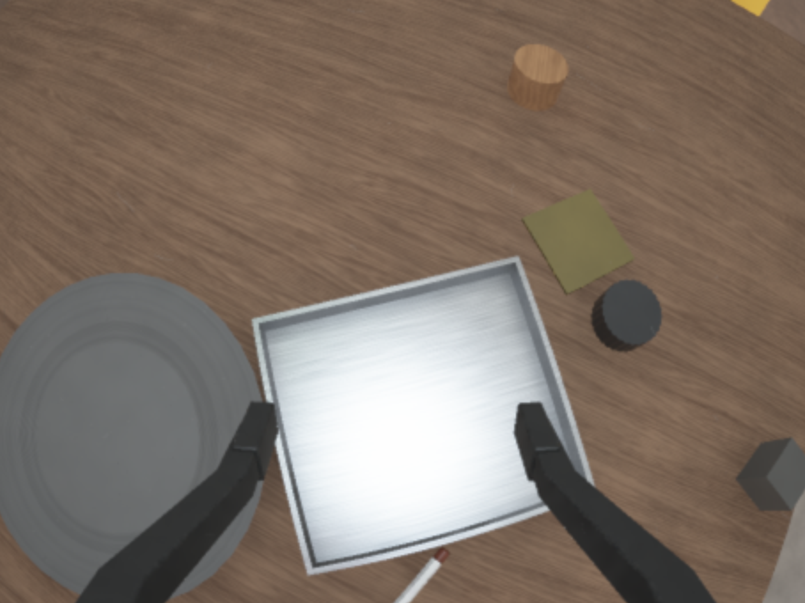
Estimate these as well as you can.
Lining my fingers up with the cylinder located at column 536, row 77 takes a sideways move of 0.130 meters to the right.
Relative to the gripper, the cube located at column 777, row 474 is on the right.
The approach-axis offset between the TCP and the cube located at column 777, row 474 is 0.105 meters.
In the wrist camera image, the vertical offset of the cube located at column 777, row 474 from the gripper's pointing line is 0.166 meters down.
